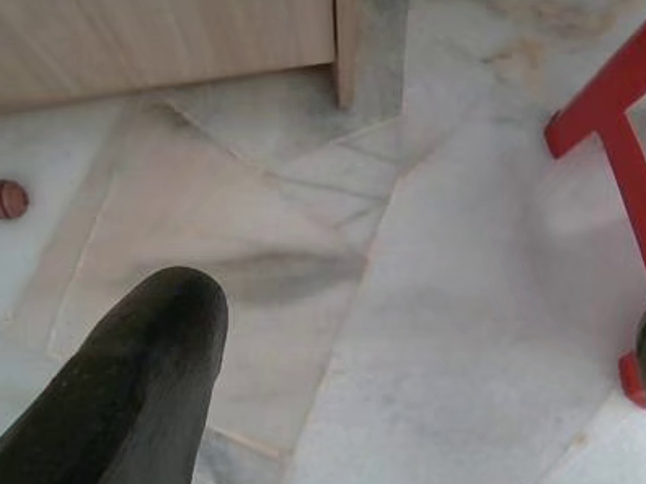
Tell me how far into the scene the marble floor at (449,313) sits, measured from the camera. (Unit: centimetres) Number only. 68.6
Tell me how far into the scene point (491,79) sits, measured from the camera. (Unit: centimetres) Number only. 77.4
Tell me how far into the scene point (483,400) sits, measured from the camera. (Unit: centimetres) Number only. 65.4
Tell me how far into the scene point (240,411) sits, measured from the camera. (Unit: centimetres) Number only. 66.4
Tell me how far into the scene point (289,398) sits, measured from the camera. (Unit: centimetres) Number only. 66.6
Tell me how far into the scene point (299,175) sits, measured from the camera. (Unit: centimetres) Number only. 74.6
